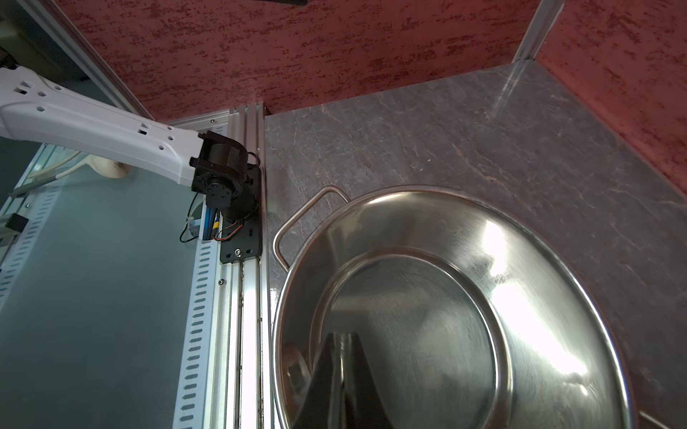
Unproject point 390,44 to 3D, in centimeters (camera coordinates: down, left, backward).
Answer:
(-37.5, -12.5, -58.3)

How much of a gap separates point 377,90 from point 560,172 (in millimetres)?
454

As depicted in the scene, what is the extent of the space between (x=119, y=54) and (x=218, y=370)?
60.6 centimetres

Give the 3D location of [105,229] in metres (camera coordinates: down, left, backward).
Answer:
(0.037, 0.460, -0.473)

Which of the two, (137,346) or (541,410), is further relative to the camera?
(137,346)

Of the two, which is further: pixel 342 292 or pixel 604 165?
pixel 604 165

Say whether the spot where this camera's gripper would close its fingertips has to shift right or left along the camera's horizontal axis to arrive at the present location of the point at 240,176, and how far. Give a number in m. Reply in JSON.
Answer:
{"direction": "left", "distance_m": 0.146}

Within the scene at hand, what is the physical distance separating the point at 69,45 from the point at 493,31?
3.011 feet

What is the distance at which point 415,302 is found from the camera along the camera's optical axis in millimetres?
359

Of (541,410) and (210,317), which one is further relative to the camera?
(210,317)

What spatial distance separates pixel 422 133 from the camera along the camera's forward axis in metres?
0.528

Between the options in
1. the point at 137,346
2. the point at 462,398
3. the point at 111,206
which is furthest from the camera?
the point at 111,206

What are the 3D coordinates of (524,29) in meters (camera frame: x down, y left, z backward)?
(-0.431, -0.475, -0.616)

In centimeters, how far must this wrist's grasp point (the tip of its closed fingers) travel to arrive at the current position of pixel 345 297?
28.3

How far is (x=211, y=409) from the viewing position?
12.48 inches

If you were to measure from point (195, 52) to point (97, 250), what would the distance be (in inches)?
16.53

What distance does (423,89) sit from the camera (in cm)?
60.0

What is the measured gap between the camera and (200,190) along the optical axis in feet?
1.179

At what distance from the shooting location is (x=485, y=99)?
56.2 centimetres

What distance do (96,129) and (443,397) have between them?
1.644ft

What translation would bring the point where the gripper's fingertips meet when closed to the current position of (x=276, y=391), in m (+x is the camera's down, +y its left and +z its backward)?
(0.075, 0.047, -0.083)

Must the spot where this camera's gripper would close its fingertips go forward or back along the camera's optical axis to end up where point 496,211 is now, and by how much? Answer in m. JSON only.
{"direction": "forward", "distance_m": 0.145}

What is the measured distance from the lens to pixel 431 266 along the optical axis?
38.2 centimetres

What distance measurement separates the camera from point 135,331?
0.374m

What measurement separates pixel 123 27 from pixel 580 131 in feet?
3.043

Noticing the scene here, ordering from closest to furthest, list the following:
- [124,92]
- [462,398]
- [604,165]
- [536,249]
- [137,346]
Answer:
[536,249] → [462,398] → [137,346] → [604,165] → [124,92]

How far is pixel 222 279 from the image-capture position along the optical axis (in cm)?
39.7
